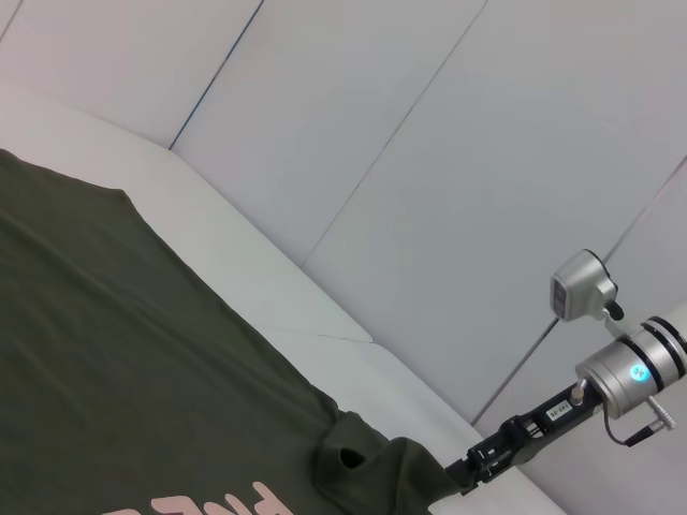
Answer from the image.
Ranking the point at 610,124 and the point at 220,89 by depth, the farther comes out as the point at 220,89.
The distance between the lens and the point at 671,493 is 0.781 m.
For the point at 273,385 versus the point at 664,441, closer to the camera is the point at 273,385.
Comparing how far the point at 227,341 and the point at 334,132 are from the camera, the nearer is the point at 227,341.
